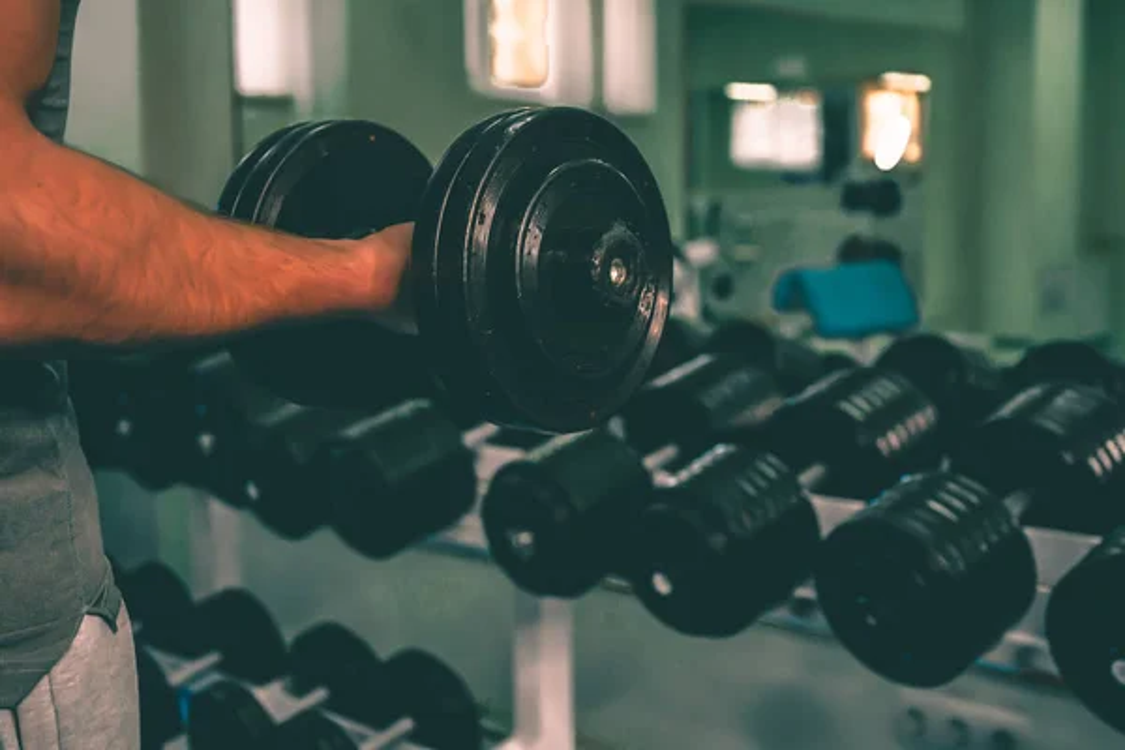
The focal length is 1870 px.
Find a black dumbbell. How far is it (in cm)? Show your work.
Pixel: (475, 265)
Edge pixels: (220, 209), (666, 287)
Span in pixels = sqrt((666 - 220)^2 + (287 - 209)^2) = 453 px
True span ≈ 31.0 cm
Distance = focal length * true span / span in pixels = 1870 * 31.0 / 453 = 128.0 cm
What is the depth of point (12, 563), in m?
1.206
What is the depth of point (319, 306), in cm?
119.6
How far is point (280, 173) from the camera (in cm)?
132.2
